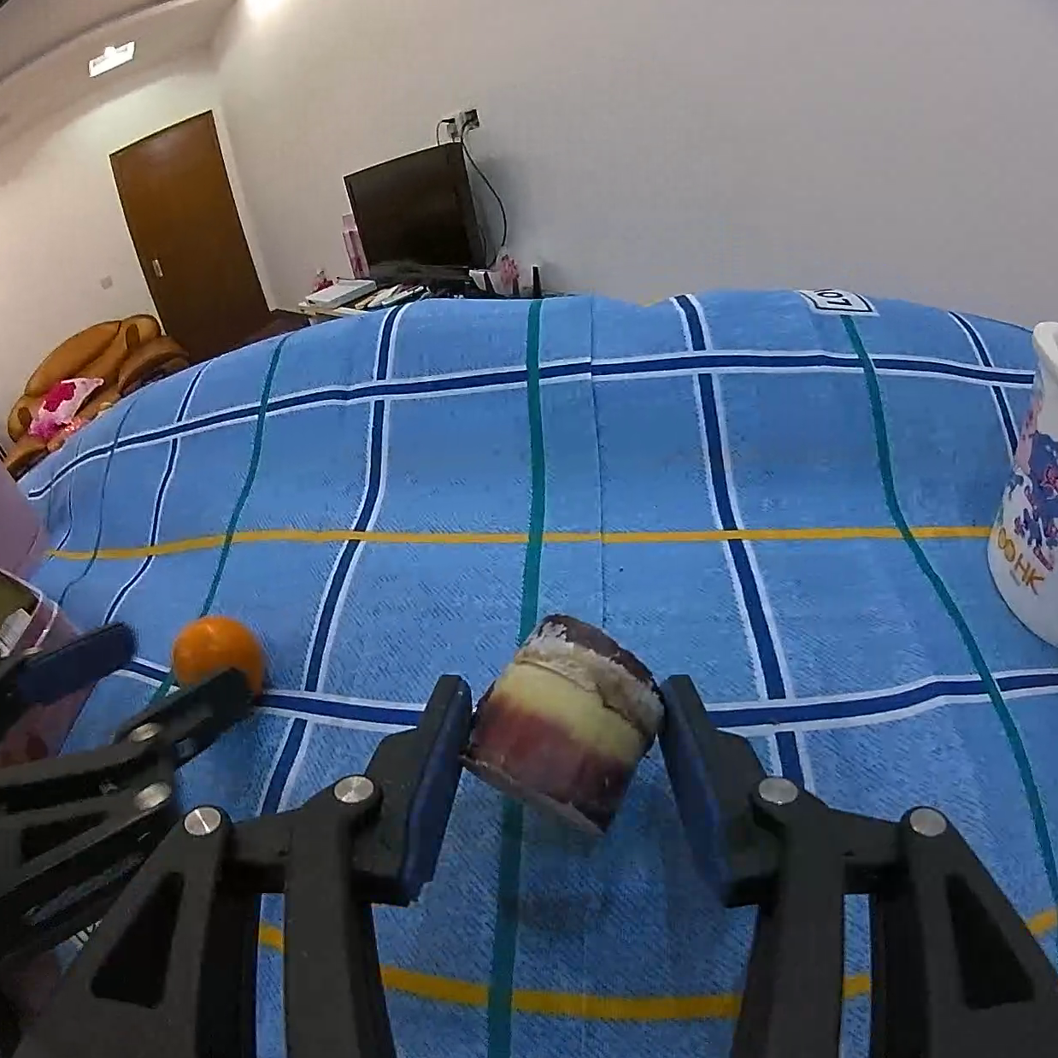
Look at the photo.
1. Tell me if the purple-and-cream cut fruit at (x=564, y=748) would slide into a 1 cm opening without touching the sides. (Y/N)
N
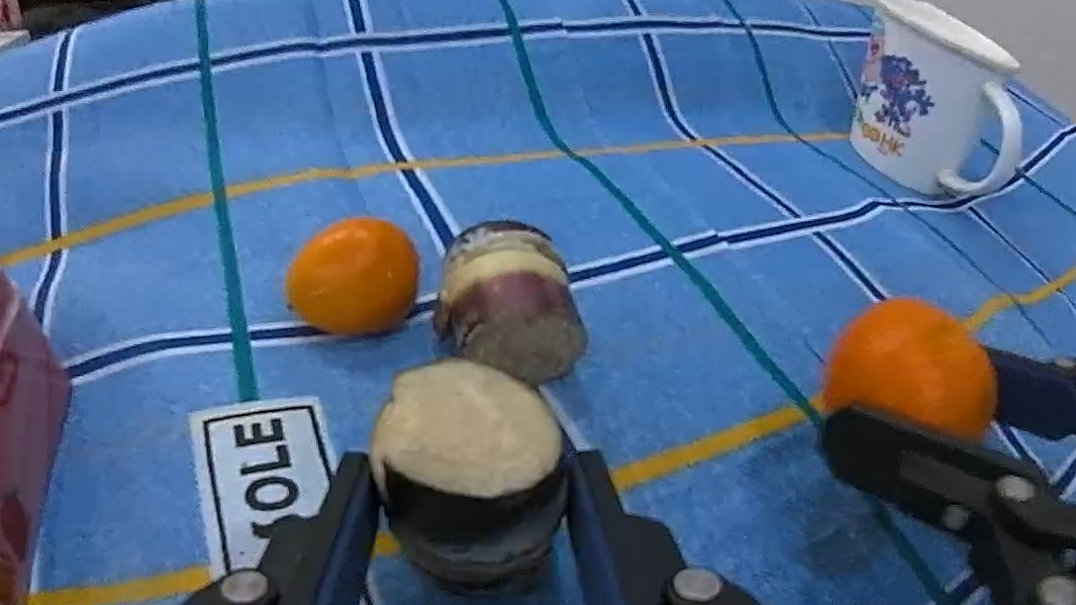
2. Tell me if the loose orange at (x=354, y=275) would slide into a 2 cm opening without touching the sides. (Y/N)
N
